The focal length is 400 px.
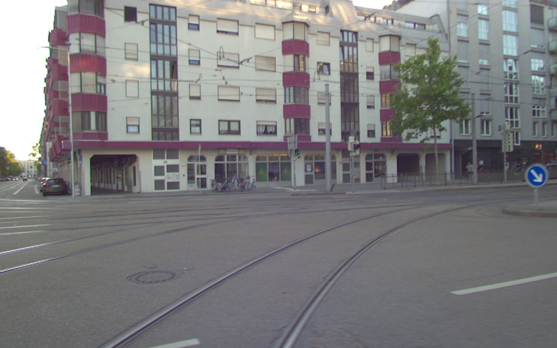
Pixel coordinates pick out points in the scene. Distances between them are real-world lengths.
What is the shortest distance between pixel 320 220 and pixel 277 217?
1.44 m

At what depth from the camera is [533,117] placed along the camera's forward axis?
163 feet

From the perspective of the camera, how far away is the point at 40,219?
13443 millimetres

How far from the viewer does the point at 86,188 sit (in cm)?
2864

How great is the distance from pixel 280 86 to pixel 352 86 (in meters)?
8.73

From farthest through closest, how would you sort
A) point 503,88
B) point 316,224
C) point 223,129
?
point 503,88 > point 223,129 > point 316,224

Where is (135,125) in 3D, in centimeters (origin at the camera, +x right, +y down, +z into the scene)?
(-1116, -368, 3051)

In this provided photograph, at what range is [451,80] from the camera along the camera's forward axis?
90.0 feet

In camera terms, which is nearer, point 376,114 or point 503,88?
point 376,114

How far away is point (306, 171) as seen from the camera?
120 ft

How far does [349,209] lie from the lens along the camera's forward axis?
13809 mm

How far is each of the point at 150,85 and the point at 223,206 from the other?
18.1 meters

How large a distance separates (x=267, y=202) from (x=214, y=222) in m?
6.61

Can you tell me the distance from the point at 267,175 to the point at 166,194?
10926 millimetres

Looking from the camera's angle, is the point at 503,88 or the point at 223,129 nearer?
the point at 223,129

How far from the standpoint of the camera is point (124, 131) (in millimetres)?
29720

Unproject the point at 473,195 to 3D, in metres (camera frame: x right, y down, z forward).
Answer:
(8.91, 0.94, 18.74)

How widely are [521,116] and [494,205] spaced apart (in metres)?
41.8

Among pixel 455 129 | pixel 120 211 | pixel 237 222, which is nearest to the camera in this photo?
pixel 237 222

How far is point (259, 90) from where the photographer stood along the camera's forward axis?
113 ft

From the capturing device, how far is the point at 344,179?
1514 inches

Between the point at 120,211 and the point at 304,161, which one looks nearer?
the point at 120,211

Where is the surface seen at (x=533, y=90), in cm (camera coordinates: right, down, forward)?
(3092, -994, 4969)
